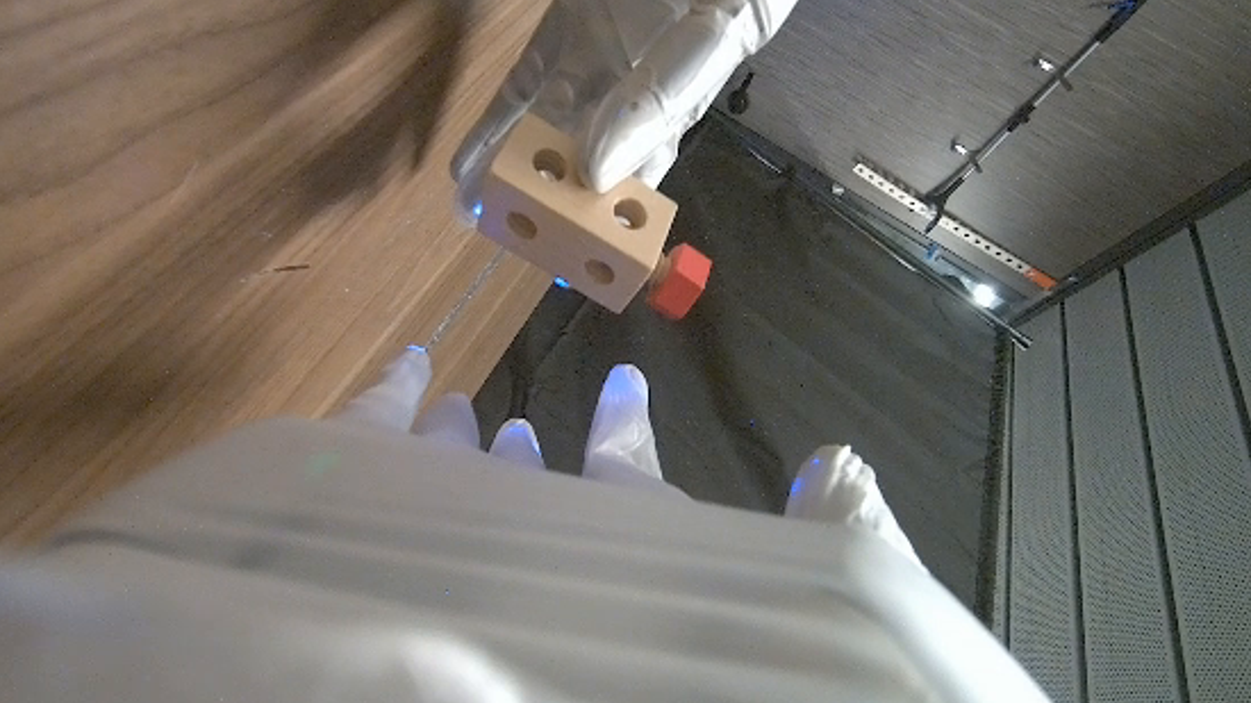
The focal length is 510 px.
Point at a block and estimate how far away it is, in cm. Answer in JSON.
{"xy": [578, 217], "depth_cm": 16.7}
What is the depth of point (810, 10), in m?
1.779
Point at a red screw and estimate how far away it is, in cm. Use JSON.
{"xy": [681, 280], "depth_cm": 18.3}
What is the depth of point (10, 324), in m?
0.133
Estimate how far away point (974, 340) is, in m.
1.020
